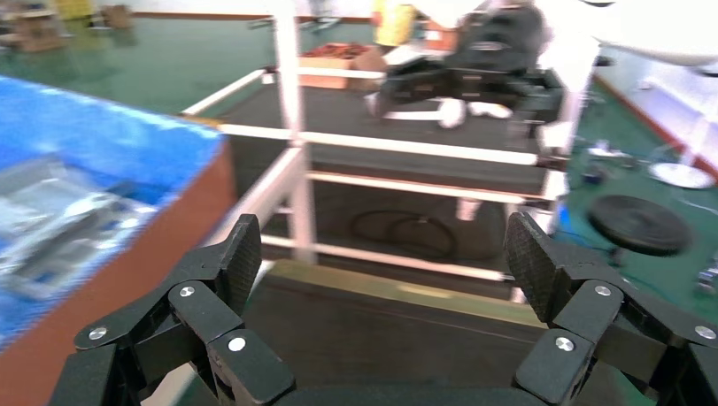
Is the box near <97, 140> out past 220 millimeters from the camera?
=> Yes
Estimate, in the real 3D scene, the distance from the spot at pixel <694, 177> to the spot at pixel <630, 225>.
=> 1836 millimeters
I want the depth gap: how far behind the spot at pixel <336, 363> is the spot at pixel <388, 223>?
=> 962 millimeters
